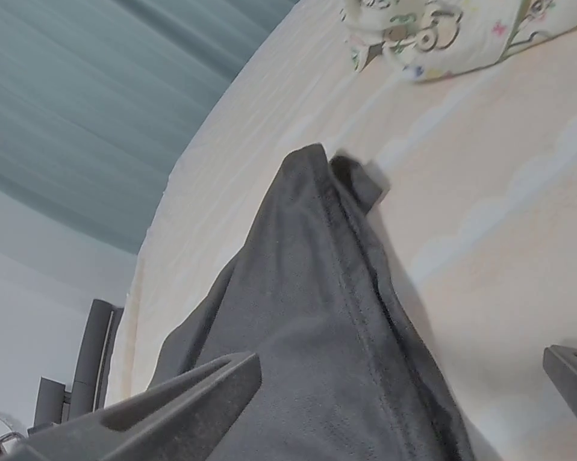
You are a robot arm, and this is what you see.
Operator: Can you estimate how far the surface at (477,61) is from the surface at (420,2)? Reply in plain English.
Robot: From the surface at (420,2) to the surface at (477,61) it is 7.9 centimeters.
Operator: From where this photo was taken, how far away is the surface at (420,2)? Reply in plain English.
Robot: Measured from the camera, the surface at (420,2) is 17.6 centimeters away.
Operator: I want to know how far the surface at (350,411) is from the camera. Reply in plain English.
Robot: From where the picture was taken, the surface at (350,411) is about 12.8 centimeters away.
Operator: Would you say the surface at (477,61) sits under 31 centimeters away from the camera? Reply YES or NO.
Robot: YES
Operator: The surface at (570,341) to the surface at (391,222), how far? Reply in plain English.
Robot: The straight-line distance between the surface at (570,341) and the surface at (391,222) is 10.7 centimeters.
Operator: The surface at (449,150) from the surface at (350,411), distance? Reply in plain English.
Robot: As the crow flies, the surface at (449,150) to the surface at (350,411) is 13.8 centimeters.
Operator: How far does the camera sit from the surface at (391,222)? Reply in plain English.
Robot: The surface at (391,222) sits 16.3 centimeters from the camera.
